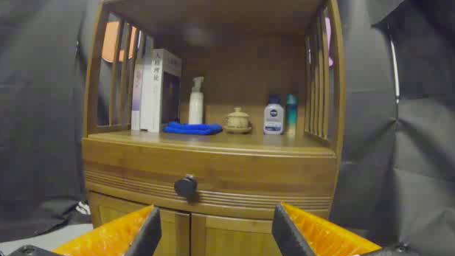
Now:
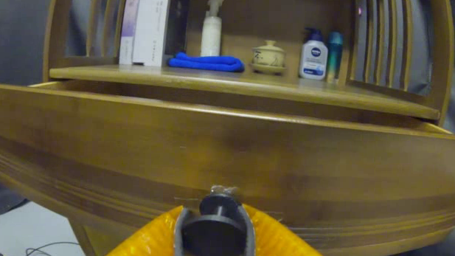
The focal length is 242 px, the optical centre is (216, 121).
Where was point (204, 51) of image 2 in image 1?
[191, 118]
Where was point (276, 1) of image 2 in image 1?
[243, 73]
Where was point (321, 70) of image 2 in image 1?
[278, 126]
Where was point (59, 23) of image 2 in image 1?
[91, 106]
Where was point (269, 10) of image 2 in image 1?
[239, 81]
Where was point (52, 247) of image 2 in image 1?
out of view
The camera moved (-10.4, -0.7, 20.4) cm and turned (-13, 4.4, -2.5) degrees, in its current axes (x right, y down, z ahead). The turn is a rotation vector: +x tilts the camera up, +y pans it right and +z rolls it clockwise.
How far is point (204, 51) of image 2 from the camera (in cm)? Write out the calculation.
In image 1: (191, 118)
Lens distortion: too large to triangulate
Depth by eye: about 52.1 cm
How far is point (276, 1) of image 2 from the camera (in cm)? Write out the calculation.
In image 1: (243, 73)
Lens distortion: too large to triangulate
Depth by eye: about 51.8 cm
